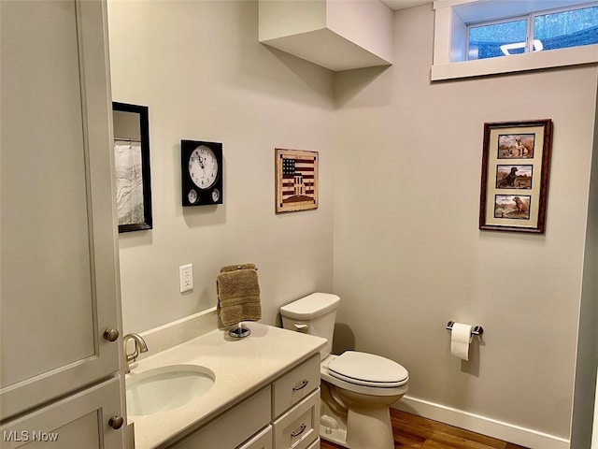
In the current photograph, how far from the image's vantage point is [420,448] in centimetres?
256

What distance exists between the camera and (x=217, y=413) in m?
1.46

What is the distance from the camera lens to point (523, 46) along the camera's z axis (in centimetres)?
263

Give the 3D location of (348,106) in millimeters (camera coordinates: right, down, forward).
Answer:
(339, -801, 2998)

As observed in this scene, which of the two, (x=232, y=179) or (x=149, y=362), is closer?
(x=149, y=362)

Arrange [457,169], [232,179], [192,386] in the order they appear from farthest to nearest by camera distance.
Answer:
[457,169] > [232,179] > [192,386]

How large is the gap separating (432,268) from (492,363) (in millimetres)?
654

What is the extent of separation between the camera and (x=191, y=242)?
203cm

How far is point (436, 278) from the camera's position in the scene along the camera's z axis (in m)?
2.79

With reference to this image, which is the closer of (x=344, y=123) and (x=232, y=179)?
(x=232, y=179)

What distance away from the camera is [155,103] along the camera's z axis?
1.81 meters

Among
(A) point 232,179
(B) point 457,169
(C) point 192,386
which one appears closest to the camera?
(C) point 192,386

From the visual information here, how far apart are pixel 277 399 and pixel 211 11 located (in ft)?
5.67

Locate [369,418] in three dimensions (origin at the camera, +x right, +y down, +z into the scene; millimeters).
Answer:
(395, 1086, 2480)

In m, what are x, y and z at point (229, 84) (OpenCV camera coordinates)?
(-0.34, -0.68, 2.17)

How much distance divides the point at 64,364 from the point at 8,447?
0.17 m

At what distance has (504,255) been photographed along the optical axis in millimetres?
2561

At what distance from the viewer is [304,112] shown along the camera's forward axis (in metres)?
2.73

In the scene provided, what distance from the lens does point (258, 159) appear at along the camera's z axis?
2.40 m

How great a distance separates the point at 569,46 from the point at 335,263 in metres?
1.92

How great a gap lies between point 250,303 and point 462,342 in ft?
4.39

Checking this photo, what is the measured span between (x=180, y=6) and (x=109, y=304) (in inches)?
55.1

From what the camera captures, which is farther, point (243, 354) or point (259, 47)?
point (259, 47)
